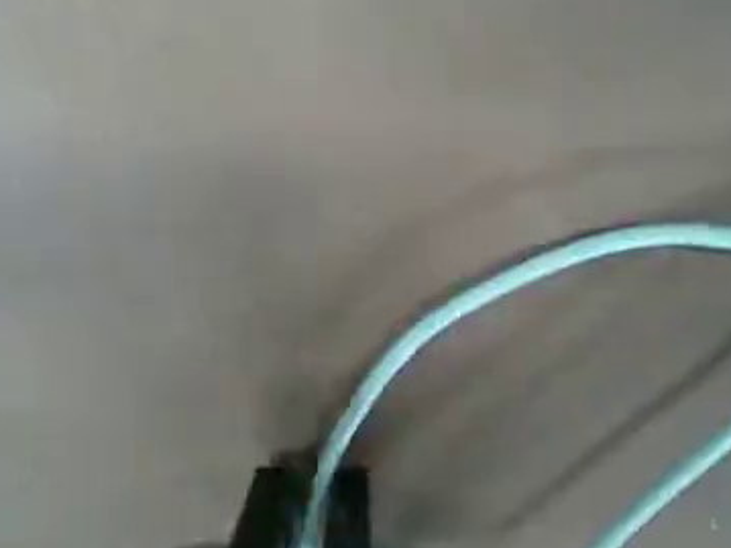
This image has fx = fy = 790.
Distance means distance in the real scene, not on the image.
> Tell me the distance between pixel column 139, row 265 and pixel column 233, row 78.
About 4.0 cm.
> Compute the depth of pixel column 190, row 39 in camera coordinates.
About 13.7 cm.
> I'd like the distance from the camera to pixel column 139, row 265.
About 15.0 cm.
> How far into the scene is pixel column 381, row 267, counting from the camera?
About 14.7 cm.
